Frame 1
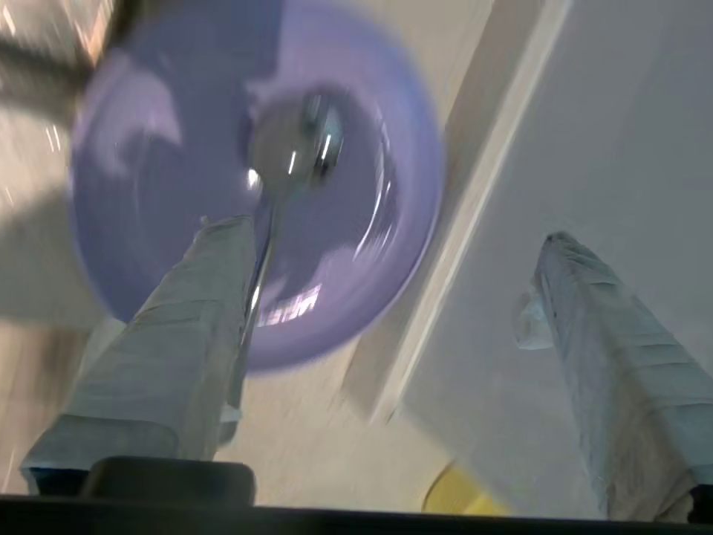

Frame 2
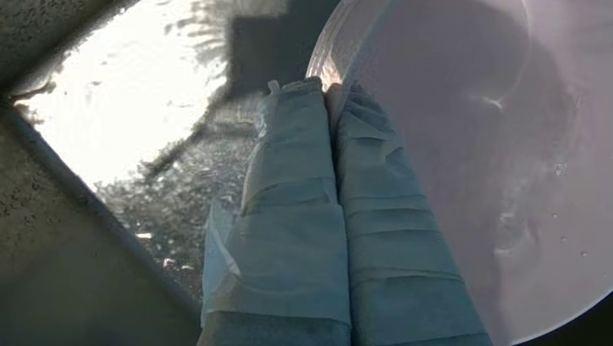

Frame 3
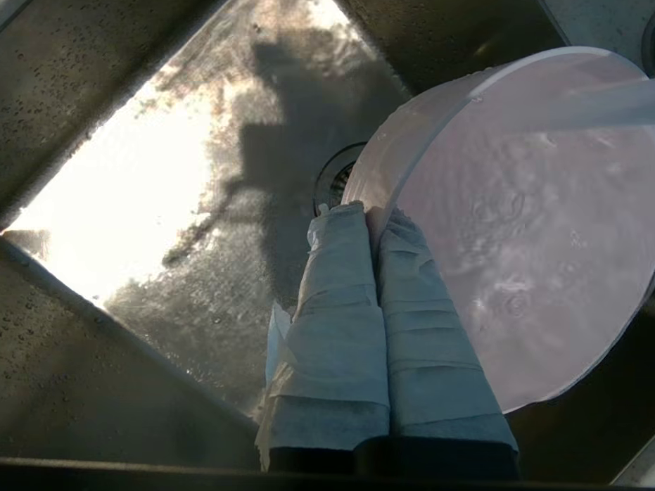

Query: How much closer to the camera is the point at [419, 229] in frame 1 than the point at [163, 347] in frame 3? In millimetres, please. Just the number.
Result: 155
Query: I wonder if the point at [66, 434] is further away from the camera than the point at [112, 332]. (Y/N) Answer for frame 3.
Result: N.
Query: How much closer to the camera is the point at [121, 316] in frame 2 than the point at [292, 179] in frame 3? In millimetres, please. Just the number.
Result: 74
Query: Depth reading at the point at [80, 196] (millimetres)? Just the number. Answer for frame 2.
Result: 451
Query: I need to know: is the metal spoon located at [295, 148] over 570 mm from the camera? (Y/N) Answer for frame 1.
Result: N.
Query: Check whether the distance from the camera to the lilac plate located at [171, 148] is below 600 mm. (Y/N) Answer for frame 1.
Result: Y.
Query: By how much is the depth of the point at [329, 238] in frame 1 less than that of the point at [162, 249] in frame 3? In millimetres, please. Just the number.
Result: 147
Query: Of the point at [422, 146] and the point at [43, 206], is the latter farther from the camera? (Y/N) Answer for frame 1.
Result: N.
